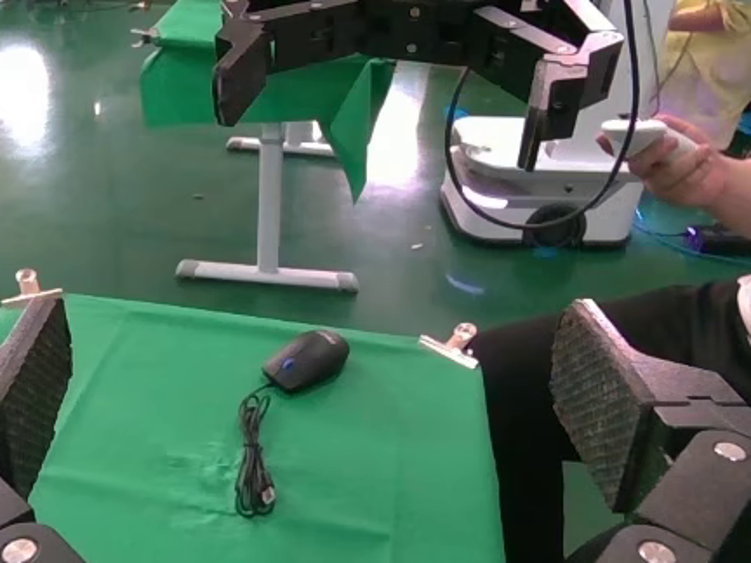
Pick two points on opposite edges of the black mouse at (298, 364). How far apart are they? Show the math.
Physical span ≈ 9.7 cm
Edges: (269, 379), (345, 341)
Span in the image = sqrt((345 - 269)^2 + (379 - 341)^2) = 85 px
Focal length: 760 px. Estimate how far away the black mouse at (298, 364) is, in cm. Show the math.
Distance from the camera = focal length * physical span / span in the image = 760 * 9.7 / 85 = 86.7 cm
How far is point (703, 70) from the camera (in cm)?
262.5
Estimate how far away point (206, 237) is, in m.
2.437
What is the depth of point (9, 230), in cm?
242.2
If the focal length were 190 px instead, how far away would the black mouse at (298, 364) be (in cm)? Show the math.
Distance from the camera = focal length * physical span / span in the image = 190 * 9.7 / 85 = 21.7 cm
